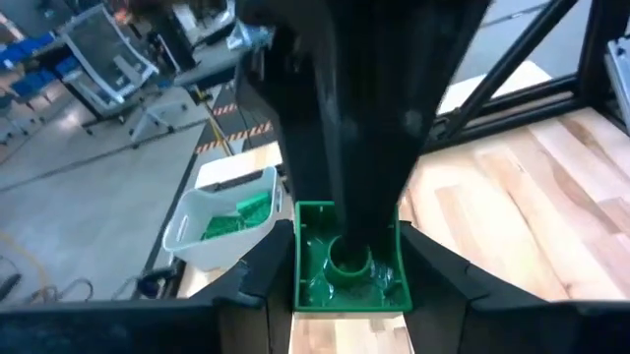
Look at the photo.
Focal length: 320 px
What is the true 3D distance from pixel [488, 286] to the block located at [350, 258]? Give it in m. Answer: 0.040 metres.
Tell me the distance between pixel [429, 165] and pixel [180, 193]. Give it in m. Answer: 2.160 metres.
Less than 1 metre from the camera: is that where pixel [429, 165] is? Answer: Yes.
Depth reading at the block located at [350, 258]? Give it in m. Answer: 0.095 metres.
